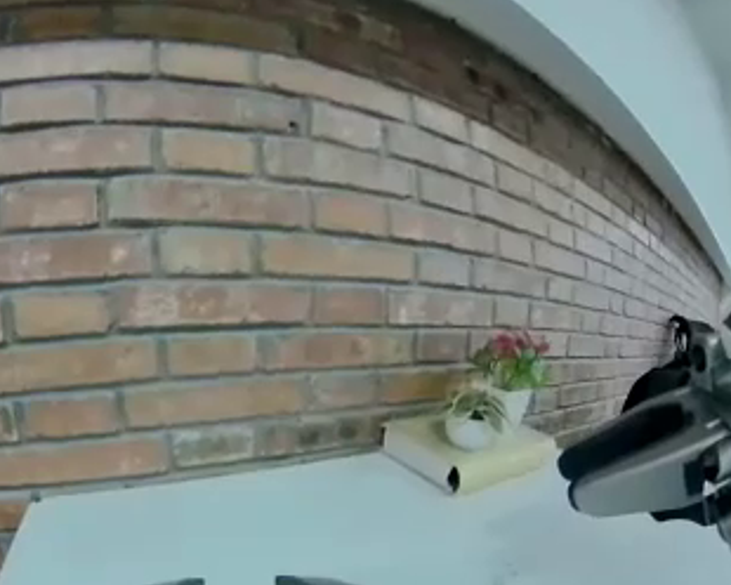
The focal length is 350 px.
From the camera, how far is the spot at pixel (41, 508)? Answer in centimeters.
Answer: 22.2 cm from the camera.
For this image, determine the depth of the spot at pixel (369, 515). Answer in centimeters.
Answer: Somewhere near 34.2 cm.
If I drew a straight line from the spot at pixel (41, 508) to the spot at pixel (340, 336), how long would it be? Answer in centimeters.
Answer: Somewhere around 43.3 cm.
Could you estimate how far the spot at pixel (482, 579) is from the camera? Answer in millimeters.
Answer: 260 mm.
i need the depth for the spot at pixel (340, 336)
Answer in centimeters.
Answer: Roughly 48.3 cm from the viewpoint.
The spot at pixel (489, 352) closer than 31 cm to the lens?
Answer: no
